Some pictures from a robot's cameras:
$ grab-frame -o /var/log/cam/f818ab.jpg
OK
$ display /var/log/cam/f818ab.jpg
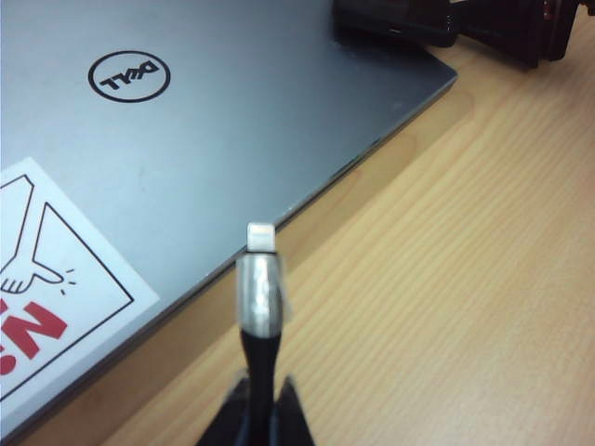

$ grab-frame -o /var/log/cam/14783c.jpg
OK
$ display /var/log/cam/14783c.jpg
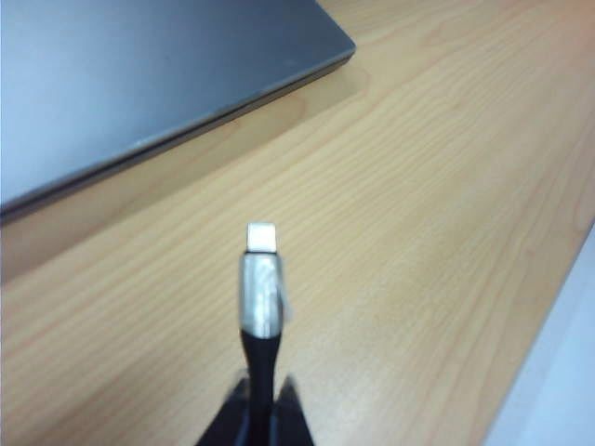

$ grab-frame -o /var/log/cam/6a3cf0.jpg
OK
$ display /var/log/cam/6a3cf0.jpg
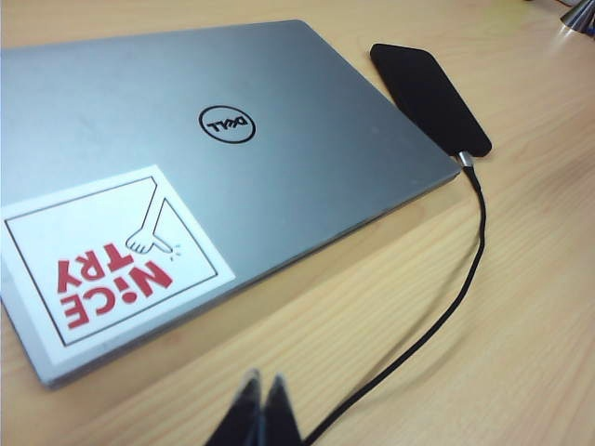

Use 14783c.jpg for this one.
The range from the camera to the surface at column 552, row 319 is 10.1 inches.
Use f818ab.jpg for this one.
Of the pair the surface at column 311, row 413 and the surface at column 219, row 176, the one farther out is the surface at column 219, row 176.
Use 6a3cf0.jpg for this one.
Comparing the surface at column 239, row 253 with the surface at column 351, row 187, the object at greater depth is the surface at column 351, row 187.
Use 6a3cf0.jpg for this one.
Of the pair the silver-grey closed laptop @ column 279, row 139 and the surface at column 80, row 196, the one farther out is the silver-grey closed laptop @ column 279, row 139.
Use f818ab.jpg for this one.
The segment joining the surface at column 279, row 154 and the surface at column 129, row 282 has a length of 3.7 inches.
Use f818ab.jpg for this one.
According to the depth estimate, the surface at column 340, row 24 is 10.3 inches from the camera.
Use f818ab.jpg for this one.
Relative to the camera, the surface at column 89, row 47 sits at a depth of 9.0 inches.
